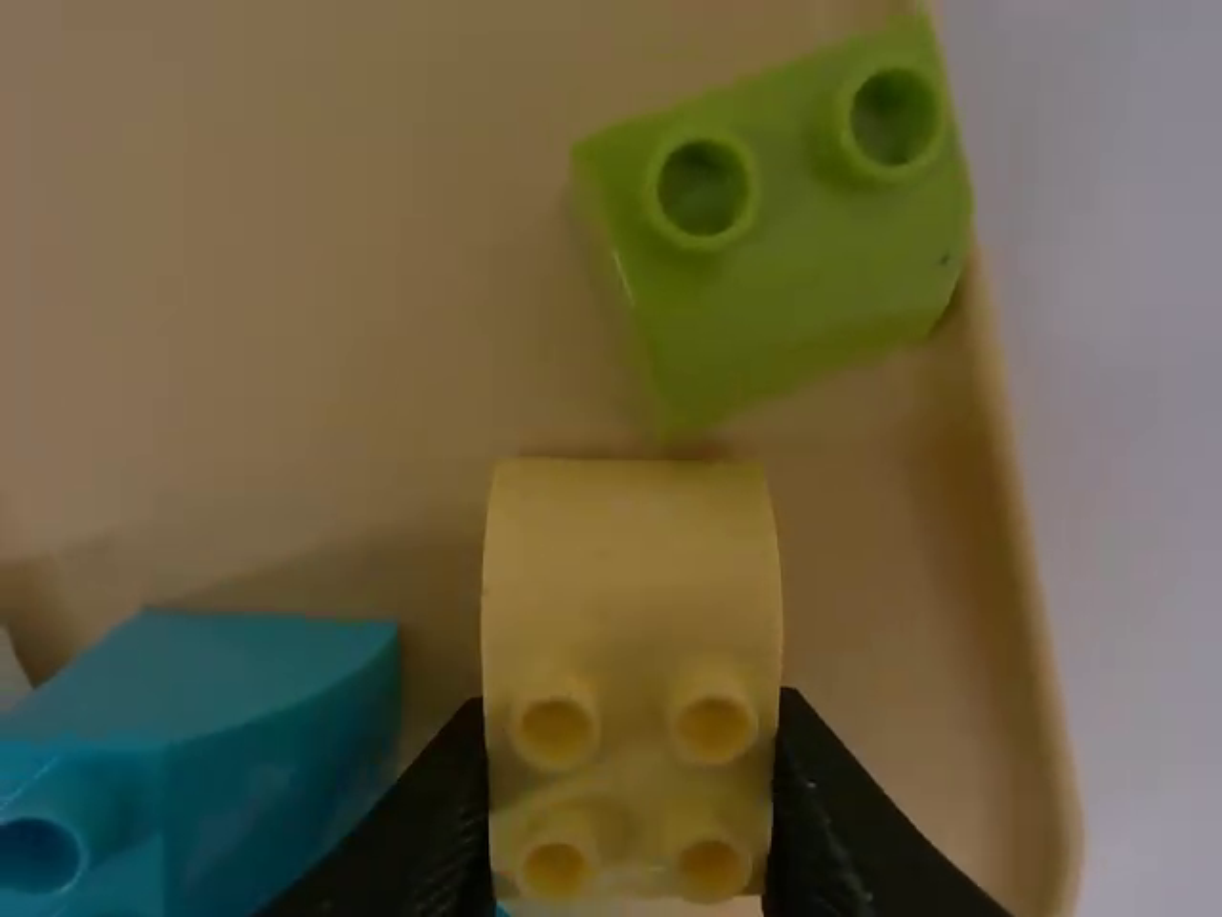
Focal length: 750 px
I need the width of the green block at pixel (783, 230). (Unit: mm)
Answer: about 34 mm
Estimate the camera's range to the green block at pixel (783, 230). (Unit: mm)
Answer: about 67 mm
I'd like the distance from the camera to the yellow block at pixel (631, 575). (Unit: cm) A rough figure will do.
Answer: about 8 cm
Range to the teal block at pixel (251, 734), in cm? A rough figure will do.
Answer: about 7 cm
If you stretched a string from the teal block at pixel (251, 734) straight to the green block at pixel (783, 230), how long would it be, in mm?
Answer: about 68 mm
